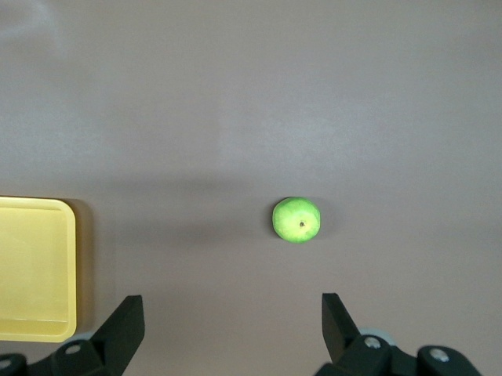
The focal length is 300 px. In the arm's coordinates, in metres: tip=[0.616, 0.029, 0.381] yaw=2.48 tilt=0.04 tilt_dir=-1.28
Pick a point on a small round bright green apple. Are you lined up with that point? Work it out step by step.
Small round bright green apple: at (295, 215)
Spot straight below the gripper: (252, 203)
Offset right in the image: about 0.069 m
Offset up in the image: about -0.012 m
Image right, in the arm's axes = (cos(yaw), sin(yaw)) = (cos(2.48), sin(2.48)) = (-0.789, 0.614)
Image up, in the arm's axes = (-sin(yaw), cos(yaw)) = (-0.614, -0.789)
Move = offset right * image right + offset up * image up = 0.069 * (-0.789, 0.614) + (-0.012) * (-0.614, -0.789) = (-0.047, 0.052) m
Target = tip + move = (0.616, 0.029) + (-0.047, 0.052) = (0.569, 0.081) m
Distance to move = sqrt((-0.047)^2 + 0.052^2) = 0.070 m
Lined up (within 0.02 m)? 0.070 >= 0.02, so no
